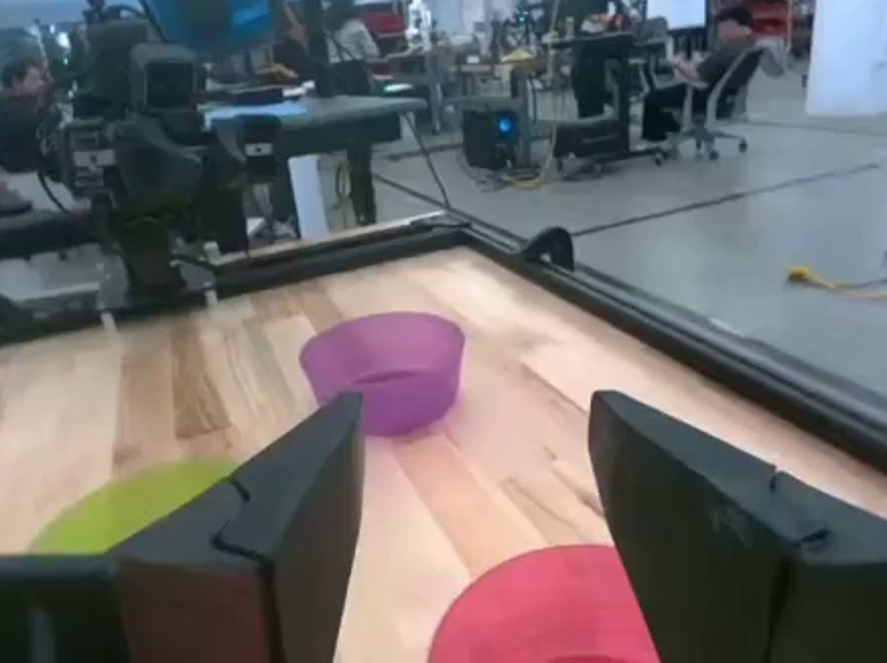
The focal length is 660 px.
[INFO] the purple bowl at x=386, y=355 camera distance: 52.5 cm
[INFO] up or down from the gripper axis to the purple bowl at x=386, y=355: down
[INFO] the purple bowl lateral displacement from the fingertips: 3.3 cm left
